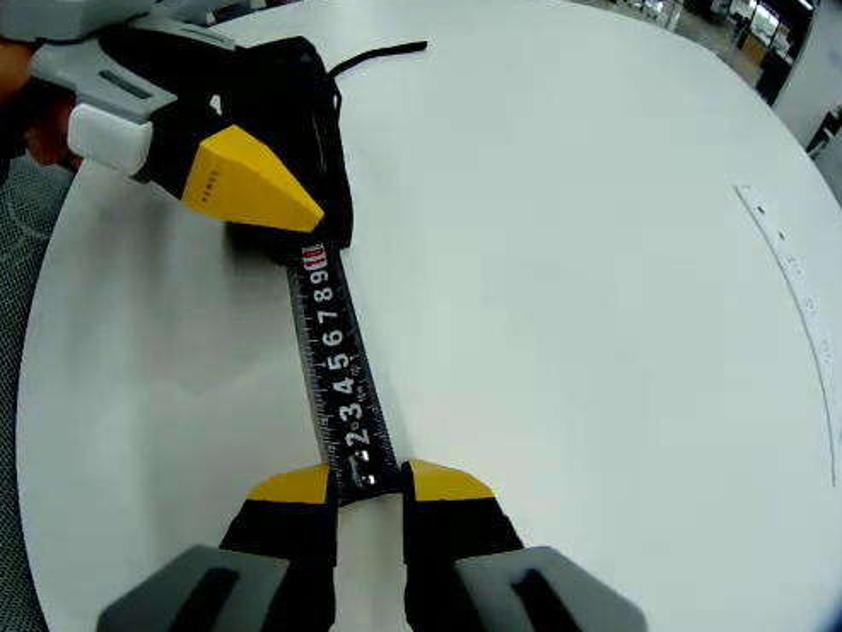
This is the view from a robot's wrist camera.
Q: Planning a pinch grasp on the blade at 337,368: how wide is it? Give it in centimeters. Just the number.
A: 2.1
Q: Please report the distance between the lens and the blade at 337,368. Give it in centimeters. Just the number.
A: 12.4
